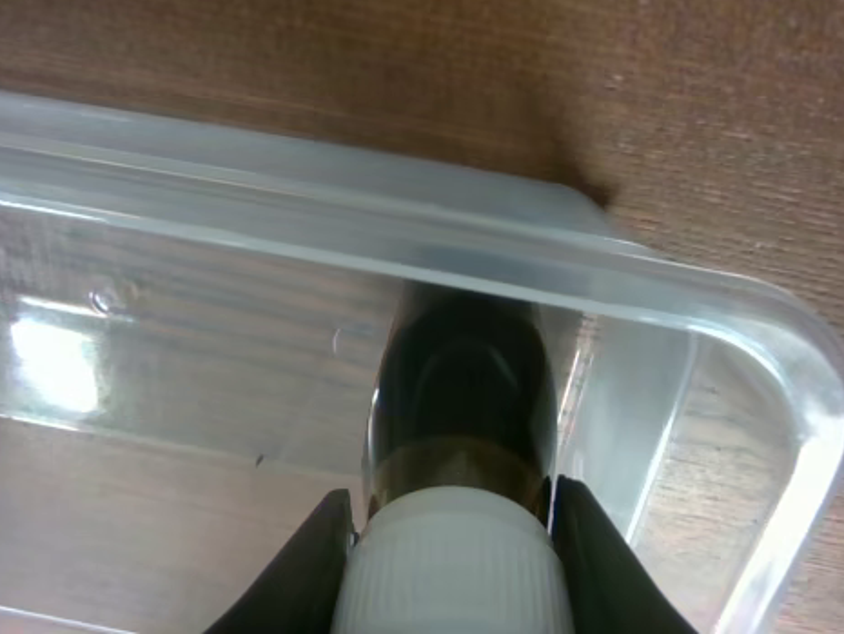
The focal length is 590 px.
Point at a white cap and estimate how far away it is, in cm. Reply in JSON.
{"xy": [452, 571], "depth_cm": 6.8}
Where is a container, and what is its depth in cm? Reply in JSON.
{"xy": [133, 273], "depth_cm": 18.4}
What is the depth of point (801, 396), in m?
0.18
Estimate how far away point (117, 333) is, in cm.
19.3
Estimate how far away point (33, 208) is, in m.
0.18
